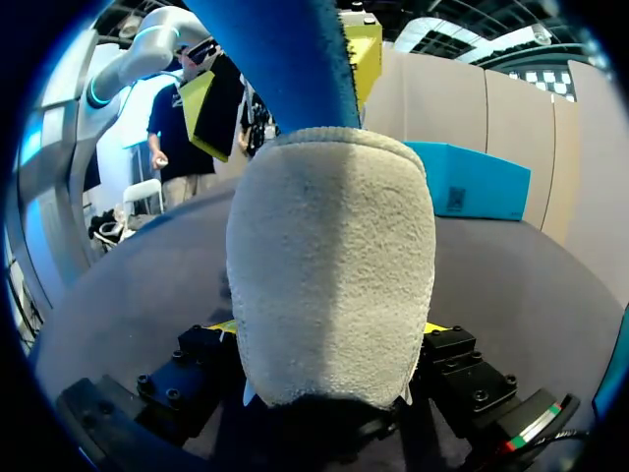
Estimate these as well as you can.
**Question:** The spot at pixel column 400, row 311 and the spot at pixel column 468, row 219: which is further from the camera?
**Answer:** the spot at pixel column 468, row 219

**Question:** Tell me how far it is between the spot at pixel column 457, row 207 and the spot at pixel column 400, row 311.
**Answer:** around 38.7 centimeters

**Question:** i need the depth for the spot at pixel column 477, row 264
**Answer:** around 21.0 centimeters

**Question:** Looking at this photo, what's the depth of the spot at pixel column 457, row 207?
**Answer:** around 35.1 centimeters

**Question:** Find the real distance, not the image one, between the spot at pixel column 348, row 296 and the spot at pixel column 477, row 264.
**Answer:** around 24.0 centimeters

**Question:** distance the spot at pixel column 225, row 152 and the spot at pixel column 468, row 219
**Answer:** around 43.3 centimeters

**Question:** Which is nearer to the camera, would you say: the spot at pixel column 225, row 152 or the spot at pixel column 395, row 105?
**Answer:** the spot at pixel column 225, row 152

